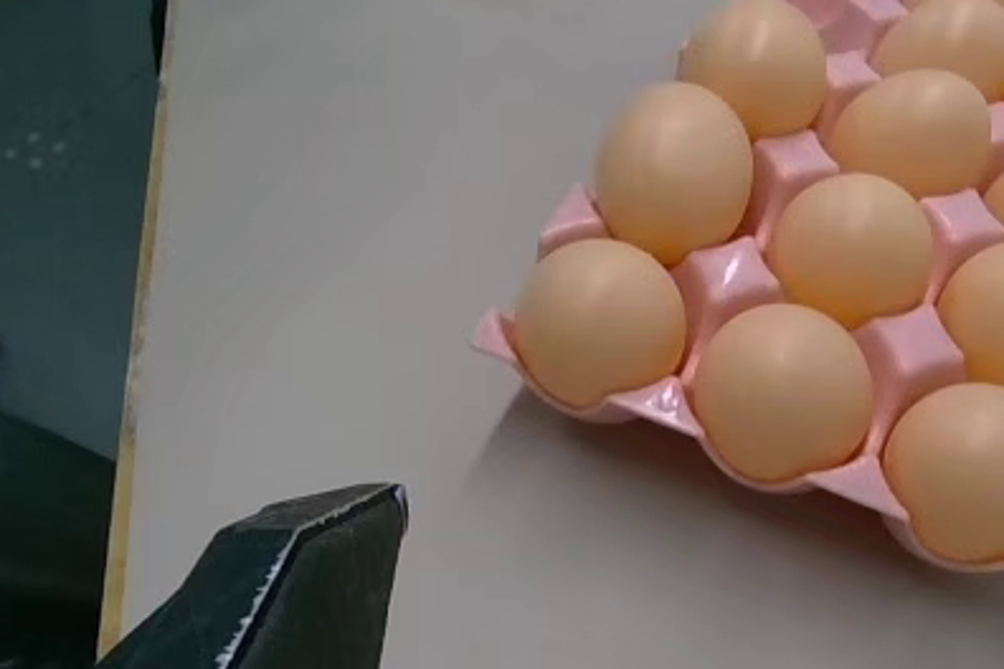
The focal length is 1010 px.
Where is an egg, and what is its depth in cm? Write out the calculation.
Location: (782, 378)
Edges: (697, 415), (865, 366)
Apparent span = √((865 − 697)² + (415 − 366)²) = 175 px
Real span ≈ 3.7 cm
Distance from the camera = focal length × real span ÷ apparent span = 1010 × 3.7 ÷ 175 = 21.4 cm
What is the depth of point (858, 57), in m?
0.299
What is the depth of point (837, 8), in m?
0.350
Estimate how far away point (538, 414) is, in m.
0.249
